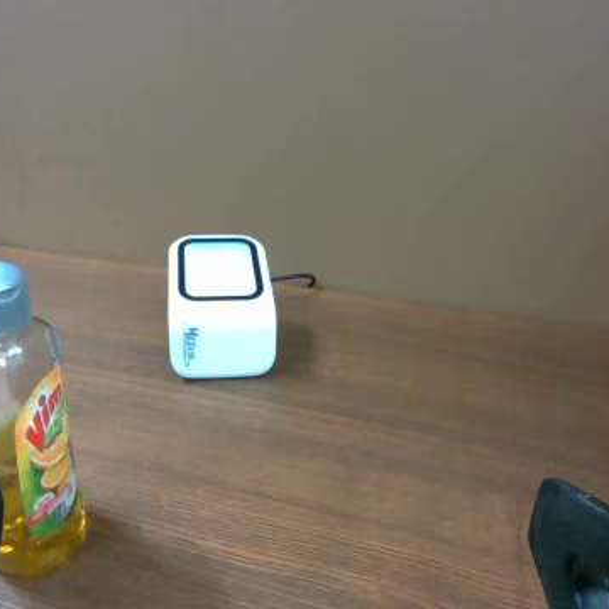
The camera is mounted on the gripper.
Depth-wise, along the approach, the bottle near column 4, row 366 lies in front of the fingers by 13.7 cm.
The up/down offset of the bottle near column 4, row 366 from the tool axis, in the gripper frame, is 5.5 cm down.
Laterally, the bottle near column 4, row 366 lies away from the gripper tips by 11.8 cm left.
